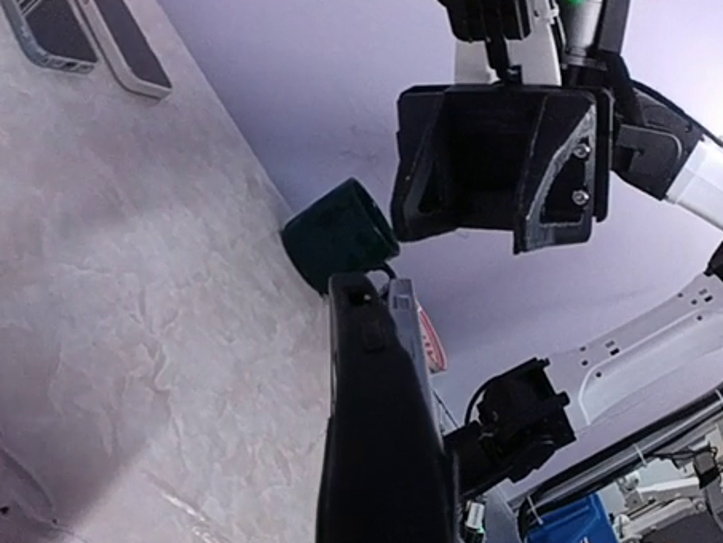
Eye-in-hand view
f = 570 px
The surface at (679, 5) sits 58 centimetres from the camera.
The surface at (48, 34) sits 31 centimetres from the camera.
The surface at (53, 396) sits 19 centimetres from the camera.
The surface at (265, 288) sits 45 centimetres from the camera.
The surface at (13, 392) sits 18 centimetres from the camera.
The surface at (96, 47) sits 37 centimetres from the camera.
